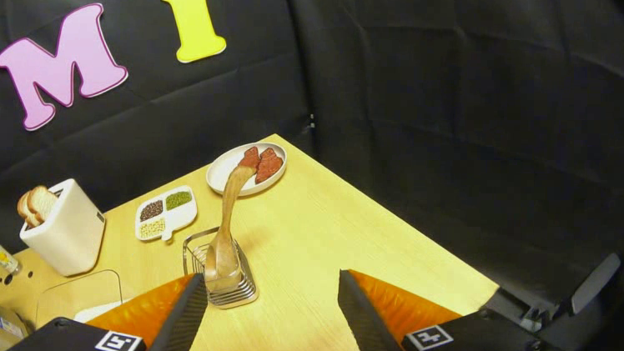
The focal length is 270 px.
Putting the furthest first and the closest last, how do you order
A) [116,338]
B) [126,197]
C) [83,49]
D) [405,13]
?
[126,197] > [405,13] > [83,49] > [116,338]

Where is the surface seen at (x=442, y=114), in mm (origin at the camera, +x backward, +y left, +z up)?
(-728, -402, 198)

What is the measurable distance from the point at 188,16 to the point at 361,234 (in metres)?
0.810

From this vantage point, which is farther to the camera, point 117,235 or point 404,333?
point 117,235

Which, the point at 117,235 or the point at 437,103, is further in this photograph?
the point at 437,103

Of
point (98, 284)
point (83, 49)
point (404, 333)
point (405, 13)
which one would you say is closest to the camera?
point (404, 333)

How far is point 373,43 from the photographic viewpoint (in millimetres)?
735

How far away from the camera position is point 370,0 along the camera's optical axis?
642mm

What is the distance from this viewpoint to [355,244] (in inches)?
16.25

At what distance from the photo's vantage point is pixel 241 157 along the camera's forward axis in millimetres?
689

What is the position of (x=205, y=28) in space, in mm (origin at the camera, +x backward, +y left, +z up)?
(-669, 313, 518)

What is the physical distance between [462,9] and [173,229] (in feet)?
3.054

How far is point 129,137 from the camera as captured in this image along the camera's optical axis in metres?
0.655

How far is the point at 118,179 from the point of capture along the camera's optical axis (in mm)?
673

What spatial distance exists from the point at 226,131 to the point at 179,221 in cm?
45.5

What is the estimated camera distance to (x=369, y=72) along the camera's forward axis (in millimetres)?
806

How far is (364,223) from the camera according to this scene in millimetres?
447

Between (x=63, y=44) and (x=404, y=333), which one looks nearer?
(x=404, y=333)

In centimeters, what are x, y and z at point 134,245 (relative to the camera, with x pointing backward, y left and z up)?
(-47.3, 37.5, -18.2)

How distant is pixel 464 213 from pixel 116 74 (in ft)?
3.994

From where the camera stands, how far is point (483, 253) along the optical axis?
0.848 metres

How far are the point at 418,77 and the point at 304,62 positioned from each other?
449mm

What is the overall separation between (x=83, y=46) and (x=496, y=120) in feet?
3.863
